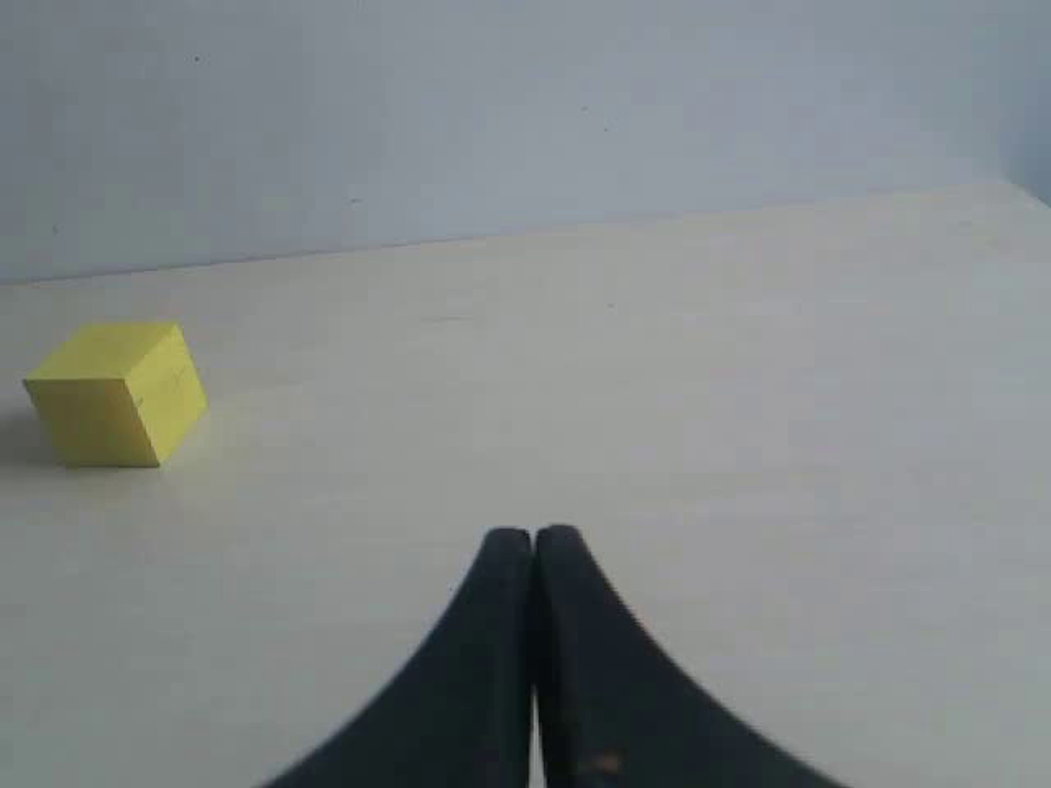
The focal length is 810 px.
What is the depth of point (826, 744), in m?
0.286
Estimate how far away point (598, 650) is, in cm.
8.3
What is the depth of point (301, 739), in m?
0.307
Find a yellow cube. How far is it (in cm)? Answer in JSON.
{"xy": [120, 396], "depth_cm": 42.9}
